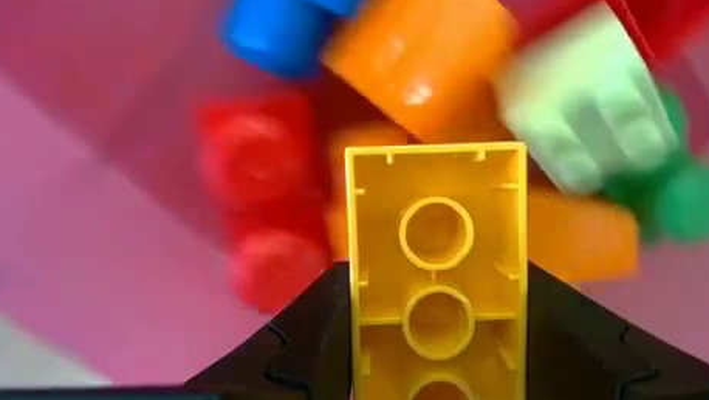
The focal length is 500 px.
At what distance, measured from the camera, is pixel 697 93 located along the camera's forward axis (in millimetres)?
177

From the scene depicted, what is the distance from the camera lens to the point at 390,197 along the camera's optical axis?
0.297 ft

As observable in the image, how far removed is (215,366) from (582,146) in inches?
3.78

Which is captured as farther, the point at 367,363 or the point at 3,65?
the point at 3,65

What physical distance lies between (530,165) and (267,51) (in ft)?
0.257

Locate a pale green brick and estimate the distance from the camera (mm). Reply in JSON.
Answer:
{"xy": [592, 106], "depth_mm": 113}

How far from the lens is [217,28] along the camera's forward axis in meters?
0.155

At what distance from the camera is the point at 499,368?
3.57 inches

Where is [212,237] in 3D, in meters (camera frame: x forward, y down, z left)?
(0.175, 0.013, 0.048)

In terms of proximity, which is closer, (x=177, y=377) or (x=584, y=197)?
(x=584, y=197)

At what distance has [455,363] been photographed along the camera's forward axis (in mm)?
91

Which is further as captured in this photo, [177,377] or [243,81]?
[177,377]

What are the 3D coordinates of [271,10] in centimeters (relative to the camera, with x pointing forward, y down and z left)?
(12.7, -4.8, 2.1)

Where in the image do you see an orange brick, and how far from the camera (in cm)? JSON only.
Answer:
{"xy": [428, 42], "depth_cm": 9.9}

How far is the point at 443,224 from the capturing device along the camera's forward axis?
90mm

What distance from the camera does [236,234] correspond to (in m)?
0.145

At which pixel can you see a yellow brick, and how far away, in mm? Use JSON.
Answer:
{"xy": [435, 282], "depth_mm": 88}

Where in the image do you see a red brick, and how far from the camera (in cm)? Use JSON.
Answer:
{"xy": [246, 157], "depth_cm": 13.0}

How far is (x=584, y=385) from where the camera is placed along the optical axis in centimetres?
6.6

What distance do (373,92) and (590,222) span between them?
8.8cm

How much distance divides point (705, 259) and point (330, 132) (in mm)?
165
